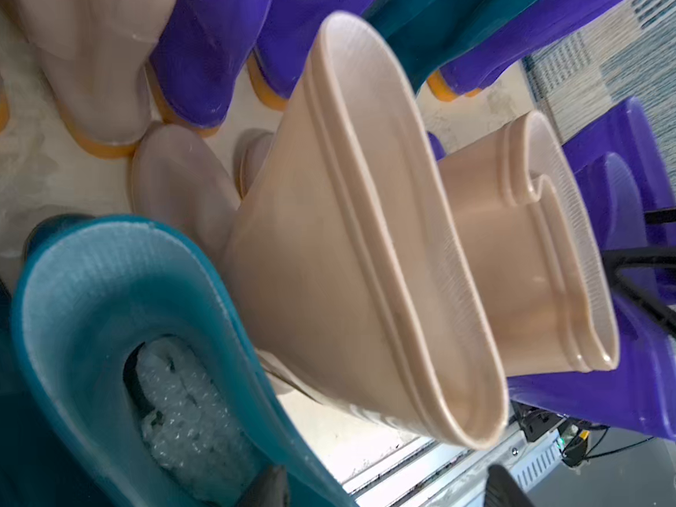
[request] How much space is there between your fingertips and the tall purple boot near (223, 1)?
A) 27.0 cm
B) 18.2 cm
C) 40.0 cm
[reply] A
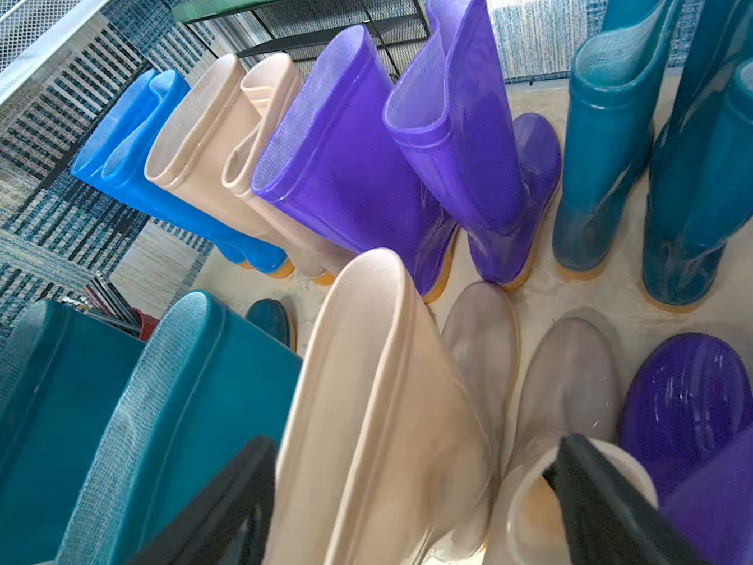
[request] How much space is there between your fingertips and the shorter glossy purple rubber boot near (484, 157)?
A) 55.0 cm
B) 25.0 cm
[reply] B
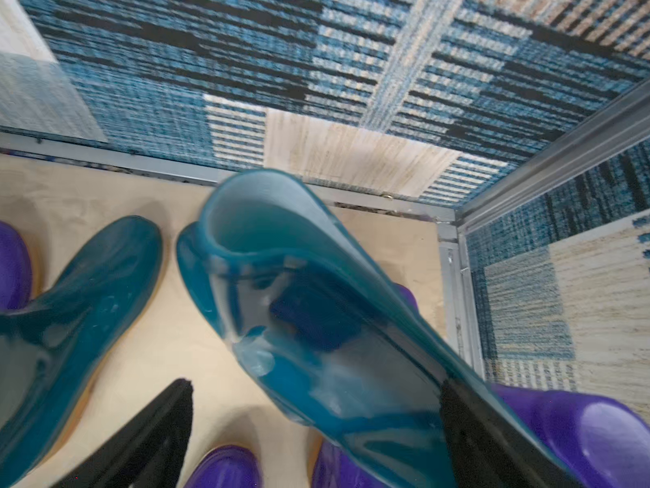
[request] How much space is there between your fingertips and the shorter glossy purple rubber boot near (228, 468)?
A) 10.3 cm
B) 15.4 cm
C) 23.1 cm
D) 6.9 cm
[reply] C
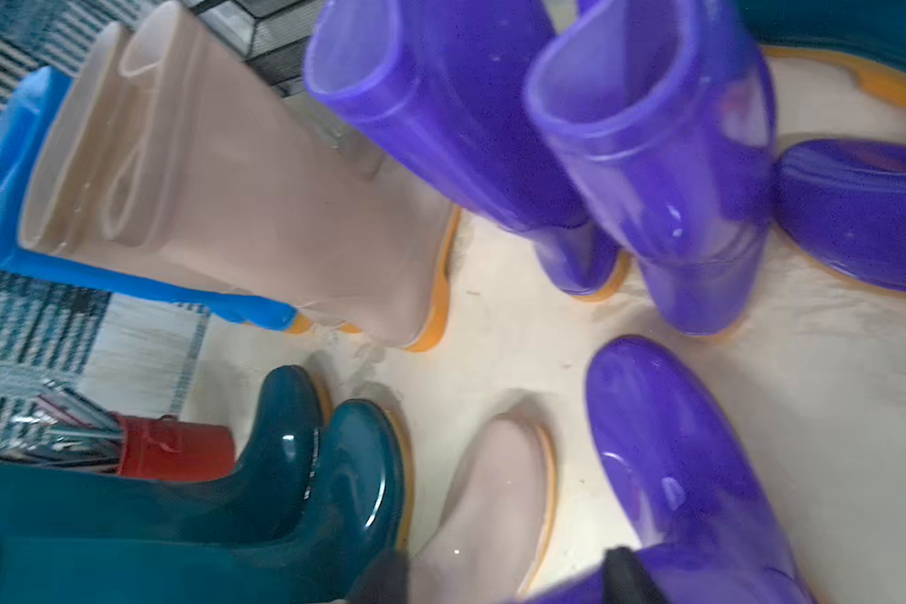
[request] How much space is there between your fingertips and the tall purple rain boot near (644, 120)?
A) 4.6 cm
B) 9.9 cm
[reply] B
